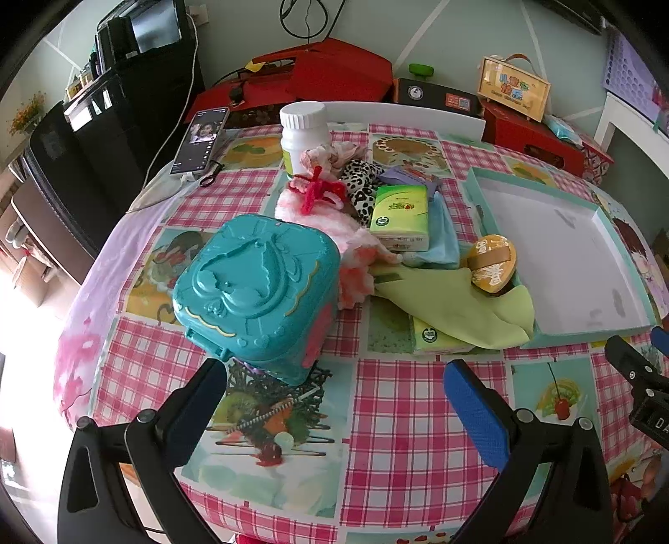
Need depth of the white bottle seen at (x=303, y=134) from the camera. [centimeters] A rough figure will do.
23 cm

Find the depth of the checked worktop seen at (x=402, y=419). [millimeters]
154 mm

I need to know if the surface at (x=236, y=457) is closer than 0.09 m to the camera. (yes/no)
no

